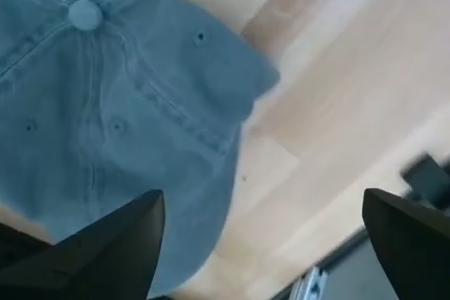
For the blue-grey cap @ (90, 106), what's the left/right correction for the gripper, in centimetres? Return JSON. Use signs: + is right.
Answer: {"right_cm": -8.2}
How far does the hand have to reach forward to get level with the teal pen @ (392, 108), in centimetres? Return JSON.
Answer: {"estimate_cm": null}
